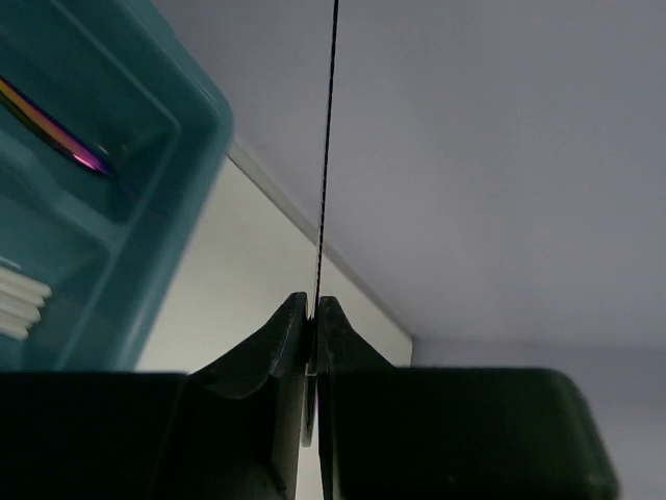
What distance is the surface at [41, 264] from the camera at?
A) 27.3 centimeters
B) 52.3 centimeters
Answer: A)
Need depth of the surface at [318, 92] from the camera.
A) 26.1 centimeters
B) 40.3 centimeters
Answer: B)
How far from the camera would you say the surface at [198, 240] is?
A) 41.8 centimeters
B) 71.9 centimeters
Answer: A)
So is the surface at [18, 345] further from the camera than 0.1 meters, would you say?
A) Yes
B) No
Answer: A)
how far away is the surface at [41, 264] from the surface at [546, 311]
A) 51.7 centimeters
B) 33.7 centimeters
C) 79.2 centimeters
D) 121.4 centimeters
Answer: C)
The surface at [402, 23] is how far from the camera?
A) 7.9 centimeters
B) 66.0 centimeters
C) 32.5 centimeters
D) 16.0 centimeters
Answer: C)
